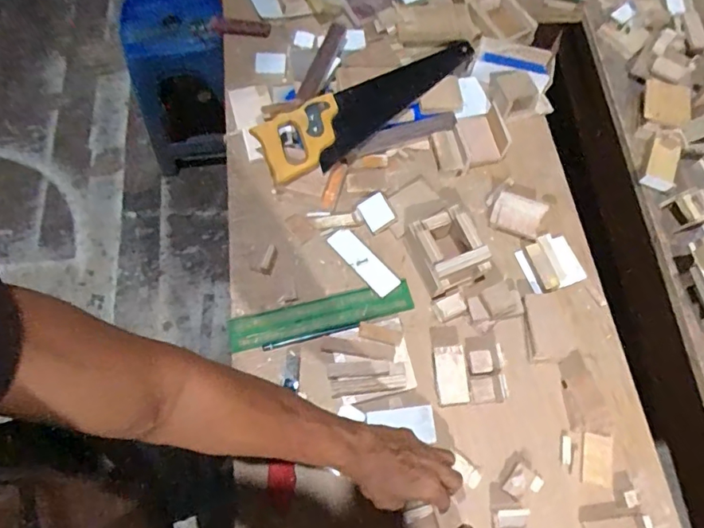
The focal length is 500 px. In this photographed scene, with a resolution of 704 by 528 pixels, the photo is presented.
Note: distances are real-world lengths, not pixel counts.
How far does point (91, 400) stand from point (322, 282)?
41.0cm

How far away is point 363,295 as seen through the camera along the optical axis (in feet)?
2.31

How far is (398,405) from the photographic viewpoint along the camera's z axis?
0.65 meters

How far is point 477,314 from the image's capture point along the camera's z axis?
67.2cm

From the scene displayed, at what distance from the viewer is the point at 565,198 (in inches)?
30.03

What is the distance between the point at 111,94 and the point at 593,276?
159.8 cm

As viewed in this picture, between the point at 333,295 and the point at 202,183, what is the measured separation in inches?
40.61

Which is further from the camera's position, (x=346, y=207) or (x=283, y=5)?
(x=283, y=5)

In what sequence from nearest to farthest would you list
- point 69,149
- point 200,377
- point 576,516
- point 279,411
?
point 200,377
point 279,411
point 576,516
point 69,149

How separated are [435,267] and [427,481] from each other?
254 mm

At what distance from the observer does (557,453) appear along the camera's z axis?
2.069ft

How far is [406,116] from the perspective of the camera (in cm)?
78.2

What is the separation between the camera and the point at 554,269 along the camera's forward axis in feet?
2.30

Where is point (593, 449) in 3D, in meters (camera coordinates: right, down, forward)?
(0.308, 0.236, 0.632)

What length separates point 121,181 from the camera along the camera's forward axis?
1602mm

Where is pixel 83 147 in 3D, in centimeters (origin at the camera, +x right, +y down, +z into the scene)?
(-88.8, -38.5, 165.3)

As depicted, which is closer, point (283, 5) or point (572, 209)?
point (572, 209)

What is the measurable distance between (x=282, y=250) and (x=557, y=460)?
46.0cm

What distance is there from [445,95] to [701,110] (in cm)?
40.8

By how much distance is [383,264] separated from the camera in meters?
0.72

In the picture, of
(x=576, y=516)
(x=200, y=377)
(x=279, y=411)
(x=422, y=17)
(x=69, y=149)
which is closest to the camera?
(x=200, y=377)

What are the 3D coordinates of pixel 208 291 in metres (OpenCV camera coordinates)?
(-0.438, 0.085, 1.528)
